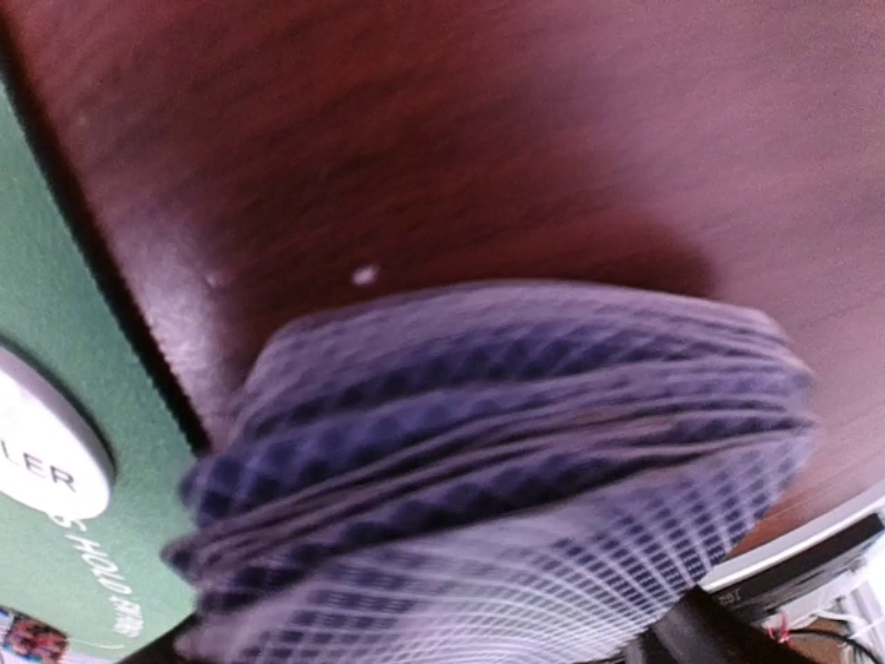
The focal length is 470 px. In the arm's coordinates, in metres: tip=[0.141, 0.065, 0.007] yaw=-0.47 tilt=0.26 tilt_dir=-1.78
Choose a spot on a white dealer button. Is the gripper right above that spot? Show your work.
White dealer button: pixel (57, 469)
Going straight down, the gripper lands at: (455, 566)
Gap right in the image ≈ -0.069 m
Gap up in the image ≈ 0.045 m
Image right, in the arm's axes = (cos(yaw), sin(yaw)) = (cos(-0.47), sin(-0.47)) = (0.892, -0.453)
Image up, in the arm's axes = (-sin(yaw), cos(yaw)) = (0.453, 0.892)
Move = gap right * image right + gap up * image up = -0.069 * (0.892, -0.453) + 0.045 * (0.453, 0.892) = (-0.041, 0.071) m
New position = tip + move = (0.141, 0.065) + (-0.041, 0.071) = (0.100, 0.136) m
Distance to move = sqrt((-0.041)^2 + 0.071^2) = 0.082 m
Lined up (within 0.02 m)? 0.082 >= 0.02, so no
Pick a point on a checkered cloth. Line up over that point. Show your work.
Checkered cloth: pixel (499, 471)
Going straight down, the gripper lands at: (455, 566)
Gap right in the image ≈ 0.004 m
Gap up in the image ≈ 0.060 m
Image right, in the arm's axes = (cos(yaw), sin(yaw)) = (cos(-0.47), sin(-0.47)) = (0.892, -0.453)
Image up, in the arm's axes = (-sin(yaw), cos(yaw)) = (0.453, 0.892)
Move = gap right * image right + gap up * image up = 0.004 * (0.892, -0.453) + 0.060 * (0.453, 0.892) = (0.031, 0.052) m
New position = tip + move = (0.141, 0.065) + (0.031, 0.052) = (0.172, 0.117) m
Distance to move = sqrt(0.031^2 + 0.052^2) = 0.061 m
Lined up before the move (within 0.02 m)? 0.061 >= 0.02, so no
